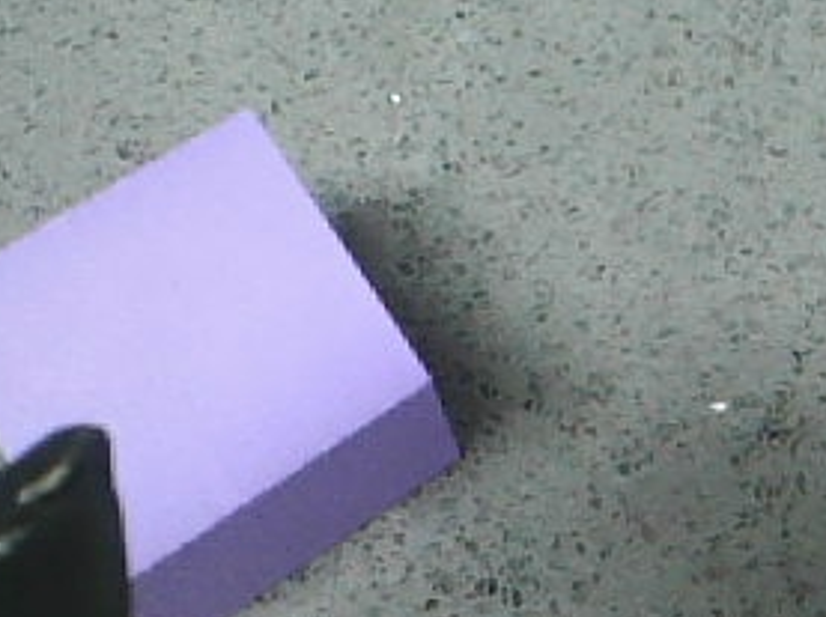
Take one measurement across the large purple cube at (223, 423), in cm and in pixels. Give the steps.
Physical span ≈ 7.7 cm
Edges: (81, 206), (311, 558)
Span in pixels = √((311 − 81)² + (558 − 206)²) = 420 px
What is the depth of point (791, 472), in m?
0.289
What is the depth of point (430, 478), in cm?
28.6
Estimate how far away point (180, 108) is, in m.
0.319
